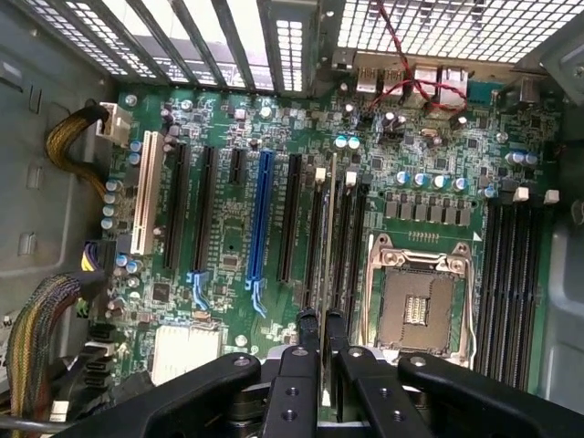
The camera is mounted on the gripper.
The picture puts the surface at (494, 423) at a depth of 3.2 inches.
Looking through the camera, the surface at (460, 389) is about 3.5 inches away.
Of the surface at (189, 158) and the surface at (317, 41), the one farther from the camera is the surface at (189, 158).
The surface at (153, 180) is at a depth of 9.8 inches.
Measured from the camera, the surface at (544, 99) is 10.1 inches away.
